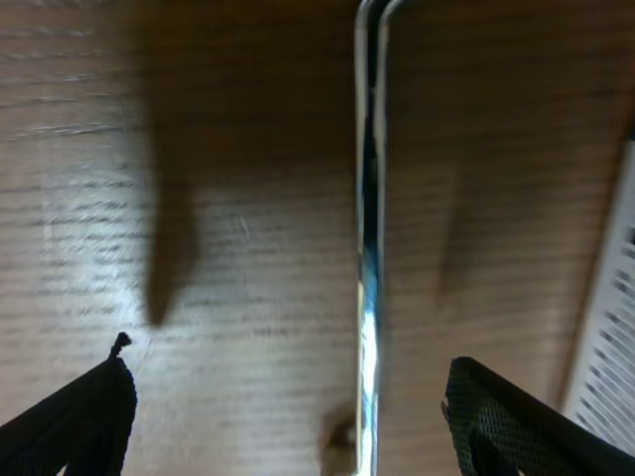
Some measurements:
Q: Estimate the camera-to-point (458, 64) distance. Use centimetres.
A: 8.6 centimeters
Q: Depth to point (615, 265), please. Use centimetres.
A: 10.3 centimeters
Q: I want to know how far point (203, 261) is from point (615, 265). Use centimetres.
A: 9.5 centimeters
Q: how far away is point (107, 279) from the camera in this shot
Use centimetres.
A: 9.8 centimeters
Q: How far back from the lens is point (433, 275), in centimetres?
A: 10.7 centimeters
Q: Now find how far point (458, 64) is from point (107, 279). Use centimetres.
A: 9.0 centimeters
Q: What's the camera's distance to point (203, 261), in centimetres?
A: 9.9 centimeters
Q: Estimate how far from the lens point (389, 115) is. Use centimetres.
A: 8.9 centimeters
